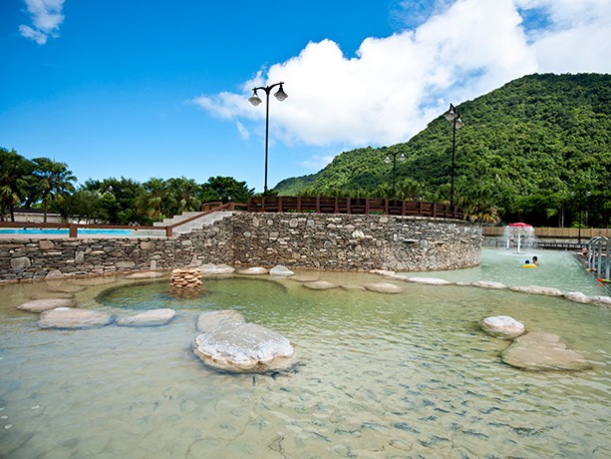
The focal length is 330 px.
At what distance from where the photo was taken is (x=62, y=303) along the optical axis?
8676 millimetres

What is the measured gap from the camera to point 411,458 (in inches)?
126

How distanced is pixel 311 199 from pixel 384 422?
13544 mm

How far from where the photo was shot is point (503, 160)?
65.0 metres

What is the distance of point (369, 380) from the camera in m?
4.90

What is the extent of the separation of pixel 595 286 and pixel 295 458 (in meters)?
15.6

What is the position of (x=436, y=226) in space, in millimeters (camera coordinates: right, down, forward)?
(6911, -179, 17227)

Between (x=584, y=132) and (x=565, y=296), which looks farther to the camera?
(x=584, y=132)

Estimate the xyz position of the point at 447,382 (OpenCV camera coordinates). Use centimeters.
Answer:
(211, 229, 486)

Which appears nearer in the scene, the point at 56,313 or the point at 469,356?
the point at 469,356

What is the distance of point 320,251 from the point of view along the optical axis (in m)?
16.4

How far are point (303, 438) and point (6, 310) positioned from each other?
8655 millimetres

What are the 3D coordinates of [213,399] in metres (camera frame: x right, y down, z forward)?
(-1.19, 2.21, 4.26)

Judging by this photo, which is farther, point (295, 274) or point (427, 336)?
point (295, 274)

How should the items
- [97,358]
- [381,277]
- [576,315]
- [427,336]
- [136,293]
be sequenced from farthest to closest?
[381,277] > [136,293] > [576,315] > [427,336] > [97,358]

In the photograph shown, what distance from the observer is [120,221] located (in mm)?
41689

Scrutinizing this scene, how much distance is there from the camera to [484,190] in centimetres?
5028

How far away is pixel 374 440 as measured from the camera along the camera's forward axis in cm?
350

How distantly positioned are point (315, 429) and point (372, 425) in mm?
667

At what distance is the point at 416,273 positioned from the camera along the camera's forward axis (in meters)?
15.9

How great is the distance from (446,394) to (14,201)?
4411 cm

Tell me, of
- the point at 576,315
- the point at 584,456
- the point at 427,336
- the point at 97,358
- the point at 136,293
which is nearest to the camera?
the point at 584,456

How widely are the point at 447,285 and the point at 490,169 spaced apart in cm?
6105
